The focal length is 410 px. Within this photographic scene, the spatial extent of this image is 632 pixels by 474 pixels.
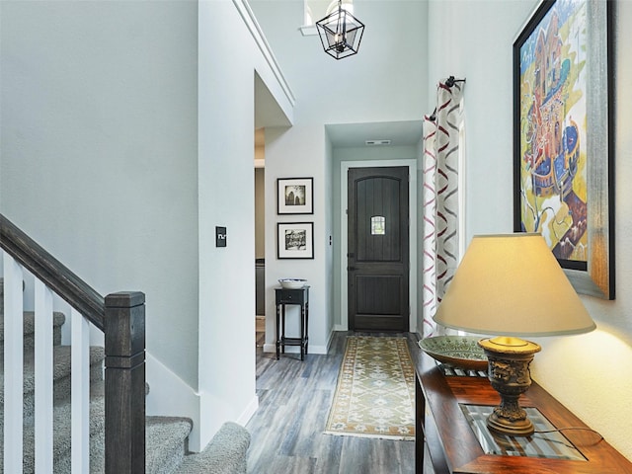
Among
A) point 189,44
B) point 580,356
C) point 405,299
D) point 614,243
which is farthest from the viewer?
point 405,299

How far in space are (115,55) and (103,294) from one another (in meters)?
1.21

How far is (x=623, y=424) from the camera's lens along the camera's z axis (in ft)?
3.19

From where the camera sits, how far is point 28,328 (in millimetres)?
1930

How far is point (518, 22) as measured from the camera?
171cm

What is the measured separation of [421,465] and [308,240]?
9.53 feet

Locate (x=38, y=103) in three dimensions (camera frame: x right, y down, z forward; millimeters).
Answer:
(-1452, -699, 2125)

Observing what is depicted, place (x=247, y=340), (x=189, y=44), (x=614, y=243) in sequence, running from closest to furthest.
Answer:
(x=614, y=243)
(x=189, y=44)
(x=247, y=340)

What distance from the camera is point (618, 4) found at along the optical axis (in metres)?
0.98

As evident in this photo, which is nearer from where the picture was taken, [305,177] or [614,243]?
[614,243]

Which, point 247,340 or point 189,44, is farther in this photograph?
point 247,340

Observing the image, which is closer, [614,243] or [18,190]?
[614,243]

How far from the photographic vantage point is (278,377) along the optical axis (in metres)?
3.78

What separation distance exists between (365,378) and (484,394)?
2471 mm

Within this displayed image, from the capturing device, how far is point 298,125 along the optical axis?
4.55 metres

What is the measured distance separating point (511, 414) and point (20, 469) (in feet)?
4.41

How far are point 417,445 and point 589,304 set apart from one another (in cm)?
119

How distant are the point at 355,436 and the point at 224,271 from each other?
4.49ft

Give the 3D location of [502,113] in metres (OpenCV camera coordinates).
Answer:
(0.88, -0.59, 1.92)

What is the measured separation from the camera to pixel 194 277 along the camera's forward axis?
195 cm

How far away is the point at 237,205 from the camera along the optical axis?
2559mm

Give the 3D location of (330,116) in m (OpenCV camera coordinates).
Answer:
(0.16, -1.33, 4.48)

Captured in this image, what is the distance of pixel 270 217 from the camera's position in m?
4.66
